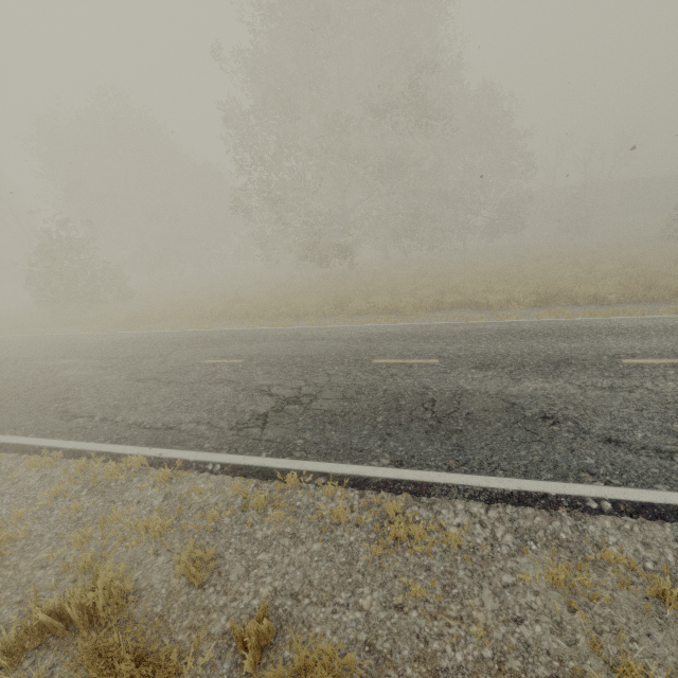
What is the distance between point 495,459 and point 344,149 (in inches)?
706

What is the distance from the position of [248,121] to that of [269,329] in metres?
14.2

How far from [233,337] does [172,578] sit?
8591mm

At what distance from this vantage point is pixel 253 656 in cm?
274

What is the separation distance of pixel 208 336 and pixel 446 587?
1082cm

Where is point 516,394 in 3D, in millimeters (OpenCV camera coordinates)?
(3104, 973, 5930)

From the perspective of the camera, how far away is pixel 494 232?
29047mm

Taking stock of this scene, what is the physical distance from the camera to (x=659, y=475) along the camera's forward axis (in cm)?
400

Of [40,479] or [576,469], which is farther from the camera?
[40,479]

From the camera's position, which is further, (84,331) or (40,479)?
(84,331)

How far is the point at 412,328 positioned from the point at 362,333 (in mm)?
1538

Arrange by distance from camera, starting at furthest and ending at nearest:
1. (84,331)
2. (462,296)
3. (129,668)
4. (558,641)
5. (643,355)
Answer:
(84,331)
(462,296)
(643,355)
(558,641)
(129,668)

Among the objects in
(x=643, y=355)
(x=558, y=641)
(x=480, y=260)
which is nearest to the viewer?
(x=558, y=641)

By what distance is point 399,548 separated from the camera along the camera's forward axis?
12.0ft

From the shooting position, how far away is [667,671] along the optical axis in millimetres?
2393

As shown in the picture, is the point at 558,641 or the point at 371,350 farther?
the point at 371,350

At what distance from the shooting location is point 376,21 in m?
19.9

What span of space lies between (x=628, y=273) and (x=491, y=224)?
52.3 ft

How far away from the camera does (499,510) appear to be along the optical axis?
3928 mm

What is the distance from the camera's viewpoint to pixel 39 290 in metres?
18.5

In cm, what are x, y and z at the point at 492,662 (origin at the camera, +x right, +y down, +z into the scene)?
(119, 251, 263)
